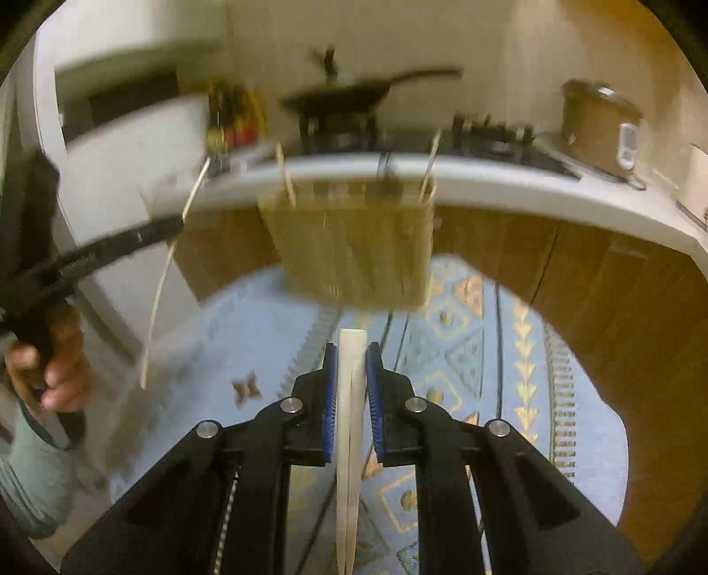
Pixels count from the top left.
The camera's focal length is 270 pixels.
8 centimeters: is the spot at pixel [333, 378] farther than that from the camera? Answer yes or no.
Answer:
yes
